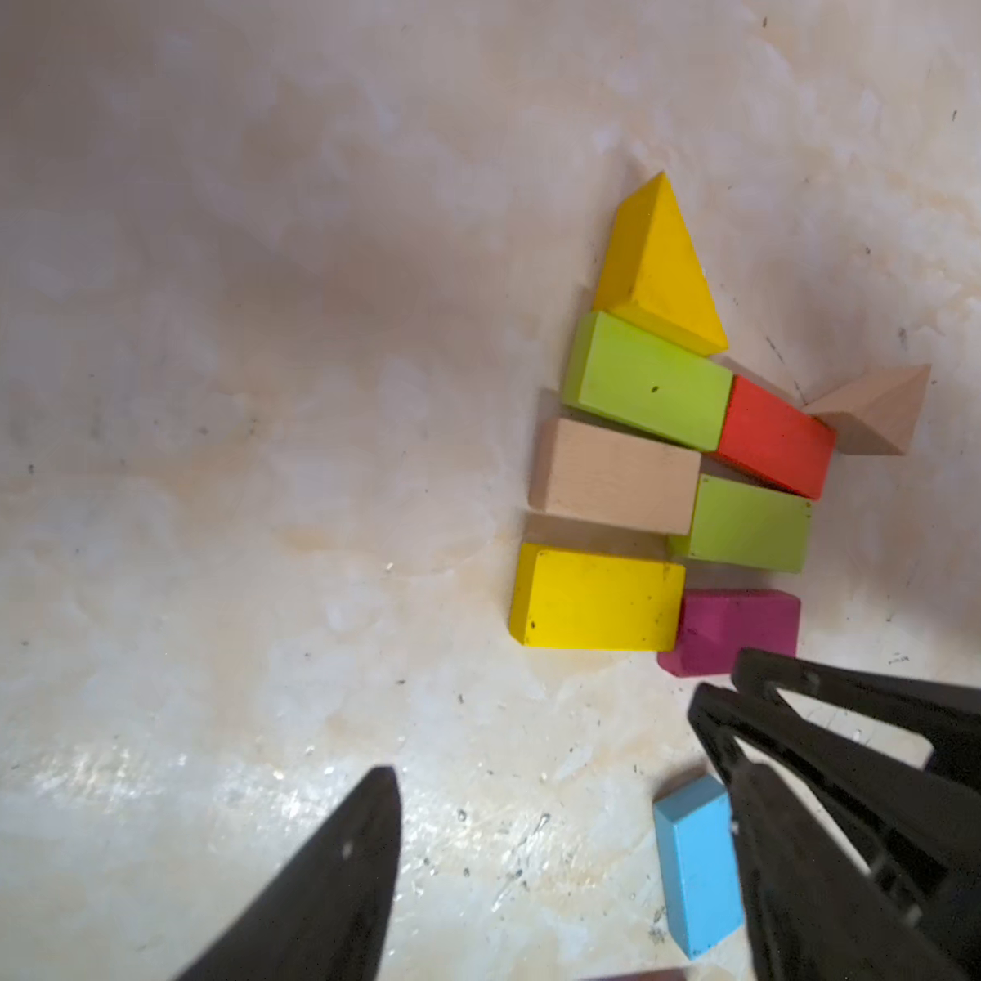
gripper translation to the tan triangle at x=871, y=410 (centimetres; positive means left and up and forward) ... [-12.2, 1.4, 14.6]
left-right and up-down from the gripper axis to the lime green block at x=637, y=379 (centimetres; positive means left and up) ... [-2.4, 3.3]
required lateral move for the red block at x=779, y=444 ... right
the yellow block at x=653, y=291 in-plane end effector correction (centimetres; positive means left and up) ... [-2.7, 6.1]
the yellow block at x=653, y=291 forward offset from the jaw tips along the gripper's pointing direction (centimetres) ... 11.7
